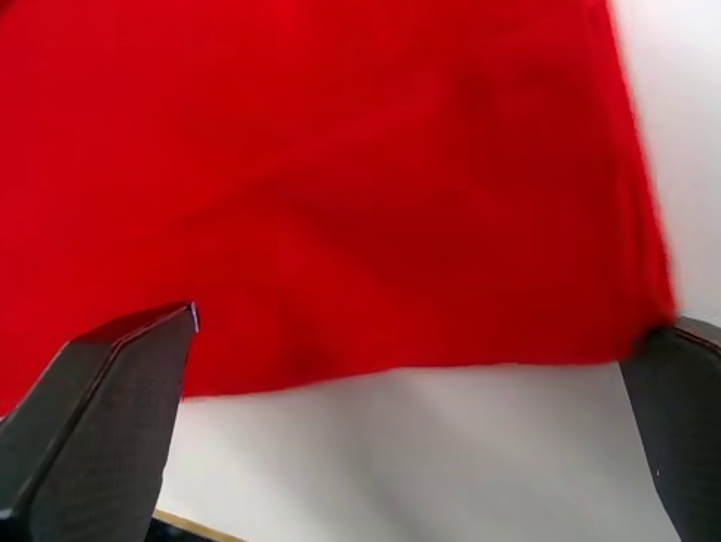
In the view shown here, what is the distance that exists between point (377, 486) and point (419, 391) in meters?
0.032

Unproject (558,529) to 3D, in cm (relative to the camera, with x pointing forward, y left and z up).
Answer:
(10.9, -3.7, -4.9)

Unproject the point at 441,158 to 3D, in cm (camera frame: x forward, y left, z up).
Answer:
(10.0, -1.4, 1.9)

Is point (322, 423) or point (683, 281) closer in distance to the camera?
point (683, 281)

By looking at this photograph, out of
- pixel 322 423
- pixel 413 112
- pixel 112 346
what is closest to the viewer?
pixel 112 346

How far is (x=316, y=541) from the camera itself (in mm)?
148

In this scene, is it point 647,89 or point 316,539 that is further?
point 316,539

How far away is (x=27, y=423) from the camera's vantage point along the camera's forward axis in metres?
0.061

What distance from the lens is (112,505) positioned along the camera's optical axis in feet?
0.224

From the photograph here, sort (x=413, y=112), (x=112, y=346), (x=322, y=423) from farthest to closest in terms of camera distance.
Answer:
(x=322, y=423) → (x=413, y=112) → (x=112, y=346)

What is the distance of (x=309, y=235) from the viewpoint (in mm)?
123

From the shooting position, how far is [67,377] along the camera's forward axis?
6.7cm

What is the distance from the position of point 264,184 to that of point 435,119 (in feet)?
0.142

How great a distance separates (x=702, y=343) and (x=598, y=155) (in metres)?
0.032

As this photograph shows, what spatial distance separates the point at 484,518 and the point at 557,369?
0.138 ft

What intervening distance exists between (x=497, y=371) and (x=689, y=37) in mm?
63

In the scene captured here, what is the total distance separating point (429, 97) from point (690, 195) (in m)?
0.045

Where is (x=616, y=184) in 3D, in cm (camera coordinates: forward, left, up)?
(8.8, -3.9, 1.3)

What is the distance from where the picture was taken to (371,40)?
0.106 metres

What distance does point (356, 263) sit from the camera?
11.7 cm

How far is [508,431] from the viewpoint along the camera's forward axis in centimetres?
11.1

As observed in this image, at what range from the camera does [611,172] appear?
0.088m
